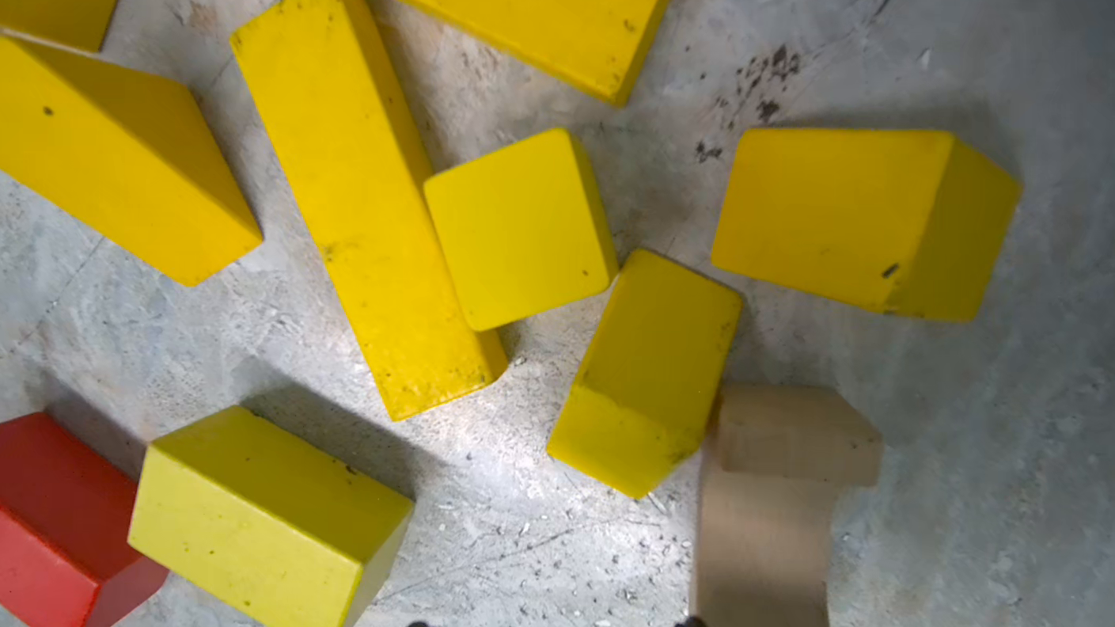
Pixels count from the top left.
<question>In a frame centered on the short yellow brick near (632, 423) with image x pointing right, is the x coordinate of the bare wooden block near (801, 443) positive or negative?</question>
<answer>Positive.</answer>
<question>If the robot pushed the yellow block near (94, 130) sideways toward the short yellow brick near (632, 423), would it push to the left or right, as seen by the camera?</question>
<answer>Right.</answer>
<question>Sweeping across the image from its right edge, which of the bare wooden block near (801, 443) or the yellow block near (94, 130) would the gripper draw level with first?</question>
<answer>The bare wooden block.</answer>
